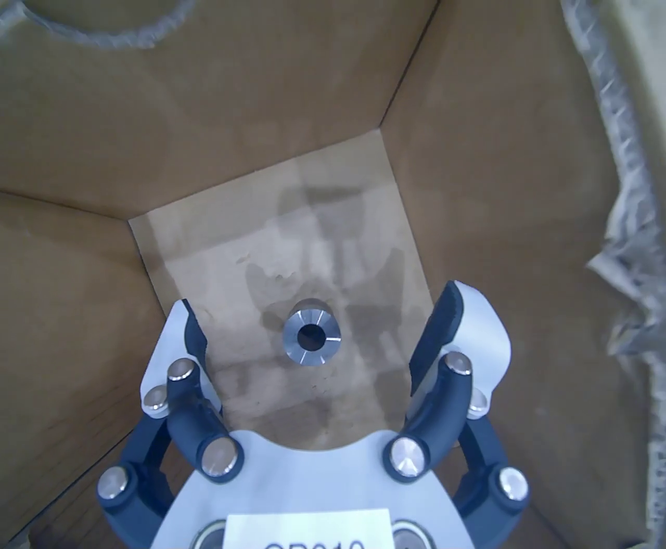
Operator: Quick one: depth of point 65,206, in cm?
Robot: I'd say 14.8 centimetres.
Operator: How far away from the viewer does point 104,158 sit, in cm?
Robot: Its depth is about 12.2 centimetres.
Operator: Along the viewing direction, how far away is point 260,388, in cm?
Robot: I'd say 22.1 centimetres.
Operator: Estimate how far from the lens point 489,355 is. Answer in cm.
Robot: The depth is 8.1 centimetres.
